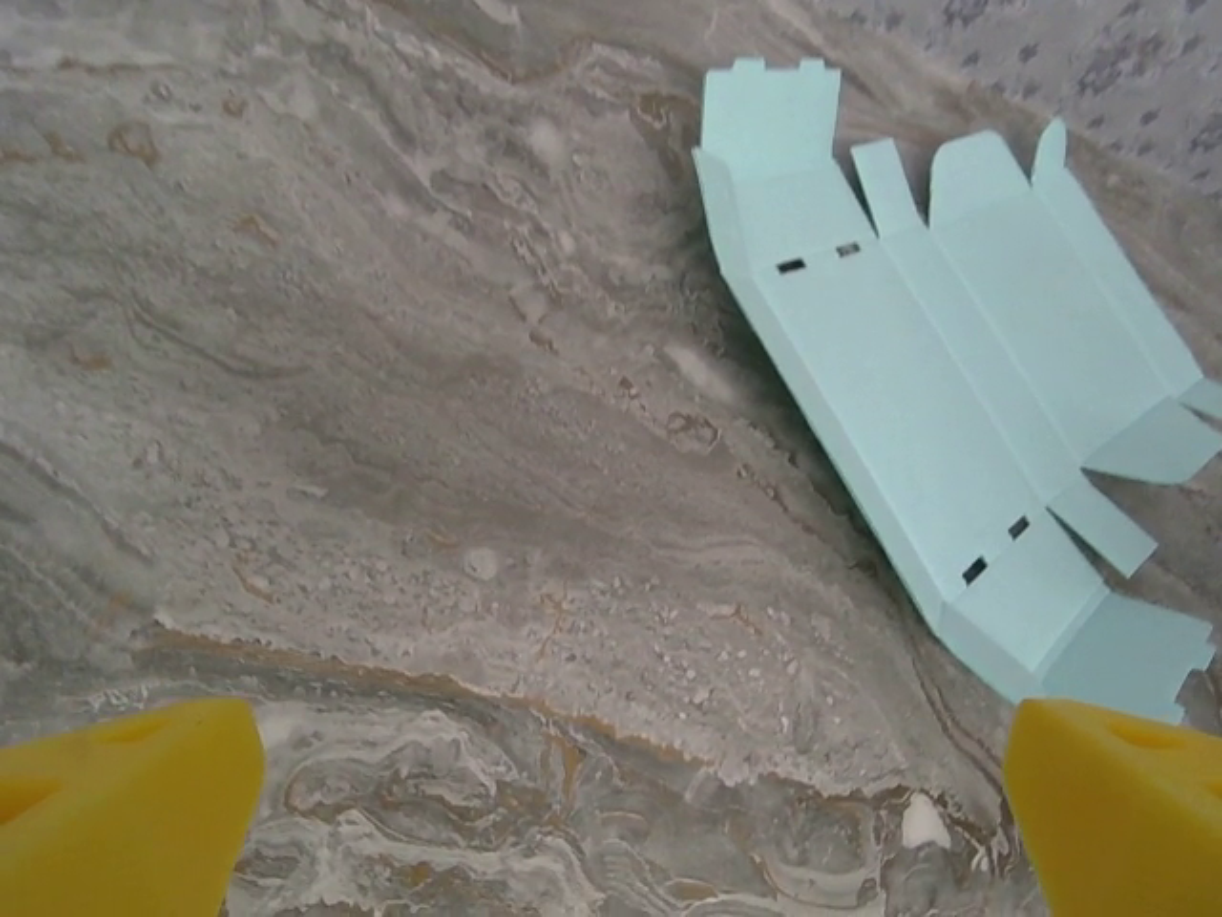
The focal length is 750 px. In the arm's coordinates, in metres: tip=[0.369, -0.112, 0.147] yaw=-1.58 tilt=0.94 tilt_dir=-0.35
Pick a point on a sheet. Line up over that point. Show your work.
Sheet: pixel (936, 362)
Spot straight below the gripper: (429, 770)
Error right in the picture ≈ 0.214 m
Error up in the picture ≈ 0.179 m
Picture right, in the arm's axes = (cos(yaw), sin(yaw)) = (cos(-1.58), sin(-1.58)) = (-0.009, -1.000)
Picture up, in the arm's axes = (-sin(yaw), cos(yaw)) = (1.000, -0.009)
Move = error right × picture right + error up × picture up = 0.214 × (-0.009, -1.000) + 0.179 × (1.000, -0.009) = (0.177, -0.216) m
New position = tip + move = (0.369, -0.112) + (0.177, -0.216) = (0.546, -0.328) m
Length of the move = √(0.177² + (-0.216)²) = 0.279 m
Lined up before moving (within 0.02 m)? 0.279 ≥ 0.02, so no
